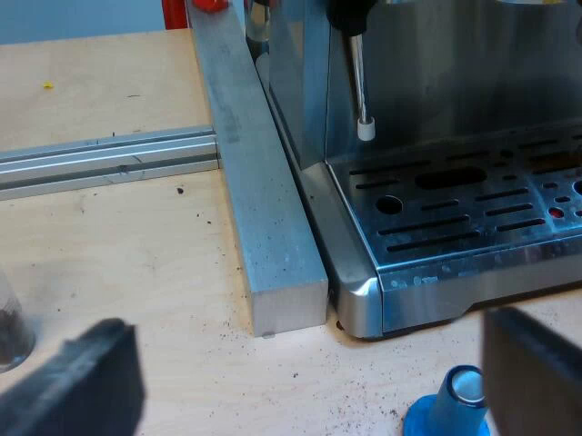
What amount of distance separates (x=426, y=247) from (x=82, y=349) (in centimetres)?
28.7

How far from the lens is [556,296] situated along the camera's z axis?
1.323ft

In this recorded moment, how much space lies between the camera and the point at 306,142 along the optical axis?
0.41 m

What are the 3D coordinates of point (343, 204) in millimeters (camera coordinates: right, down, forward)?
(32, -19, 388)

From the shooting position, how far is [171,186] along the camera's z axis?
1.575ft

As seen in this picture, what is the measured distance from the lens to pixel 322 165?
41.8cm

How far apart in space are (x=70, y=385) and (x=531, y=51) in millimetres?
403

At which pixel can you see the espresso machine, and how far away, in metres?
(455,209), 0.384 metres

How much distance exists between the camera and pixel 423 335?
0.38m

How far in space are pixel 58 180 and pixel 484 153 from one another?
34.8 cm

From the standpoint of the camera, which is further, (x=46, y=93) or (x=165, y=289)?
(x=46, y=93)

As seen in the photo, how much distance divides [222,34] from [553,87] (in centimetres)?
32.0

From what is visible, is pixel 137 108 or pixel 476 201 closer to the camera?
pixel 476 201

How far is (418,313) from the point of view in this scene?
0.36 m

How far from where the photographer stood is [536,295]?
1.320 feet

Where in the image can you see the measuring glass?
(8, 322)

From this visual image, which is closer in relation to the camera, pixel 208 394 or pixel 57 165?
pixel 208 394

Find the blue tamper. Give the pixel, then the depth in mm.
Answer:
(450, 410), 281 mm

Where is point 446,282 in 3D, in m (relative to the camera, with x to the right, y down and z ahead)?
(0.093, 0.032, 0.346)

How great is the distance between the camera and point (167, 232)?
44.3cm
